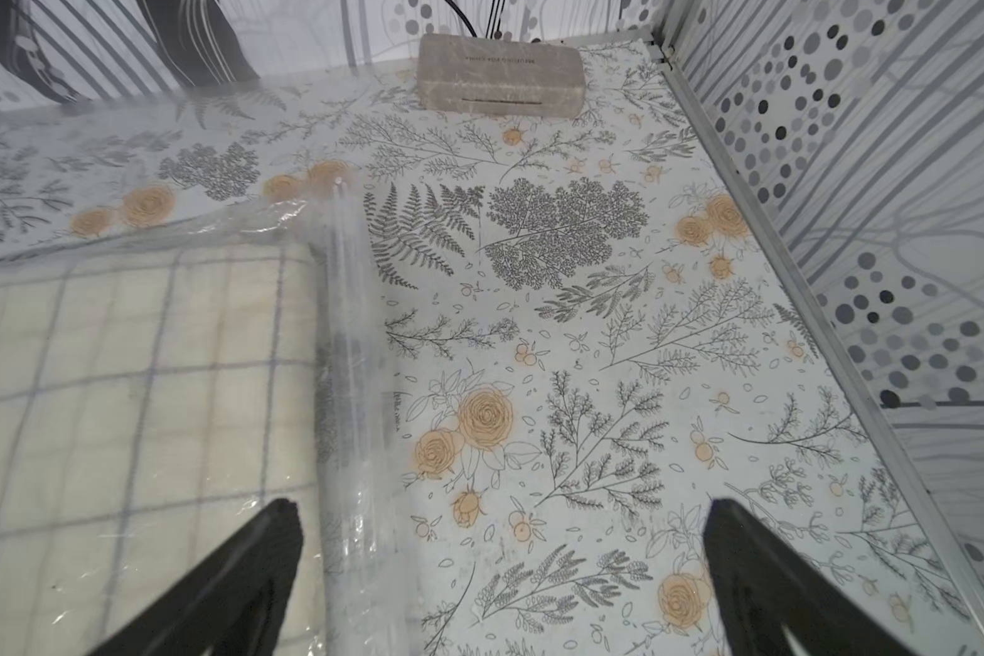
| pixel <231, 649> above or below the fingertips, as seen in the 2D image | below |
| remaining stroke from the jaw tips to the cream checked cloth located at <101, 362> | 13.7cm |
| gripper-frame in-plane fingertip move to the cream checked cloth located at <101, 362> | left: 23.6cm; down: 6.2cm |
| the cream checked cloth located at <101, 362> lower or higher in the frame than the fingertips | higher |
